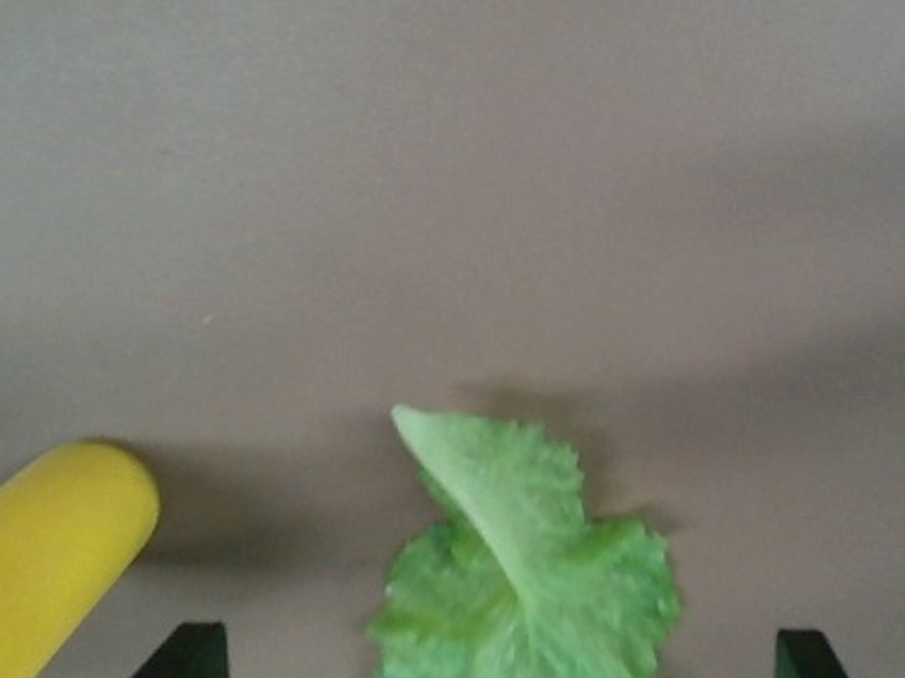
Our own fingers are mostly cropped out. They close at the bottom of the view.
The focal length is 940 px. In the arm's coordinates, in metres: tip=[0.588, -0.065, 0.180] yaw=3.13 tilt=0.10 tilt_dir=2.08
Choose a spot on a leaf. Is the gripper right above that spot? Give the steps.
Leaf: pixel (524, 621)
Going straight down, the gripper lands at: (510, 378)
Error right in the image: about 0.003 m
Error up in the image: about -0.085 m
Image right, in the arm's axes = (cos(yaw), sin(yaw)) = (cos(3.13), sin(3.13)) = (-1.000, 0.012)
Image up, in the arm's axes = (-sin(yaw), cos(yaw)) = (-0.012, -1.000)
Move = error right * image right + error up * image up = 0.003 * (-1.000, 0.012) + (-0.085) * (-0.012, -1.000) = (-0.002, 0.085) m
New position = tip + move = (0.588, -0.065) + (-0.002, 0.085) = (0.586, 0.020) m
Distance to move = sqrt((-0.002)^2 + 0.085^2) = 0.085 m
Lined up (within 0.02 m)? 0.085 >= 0.02, so no
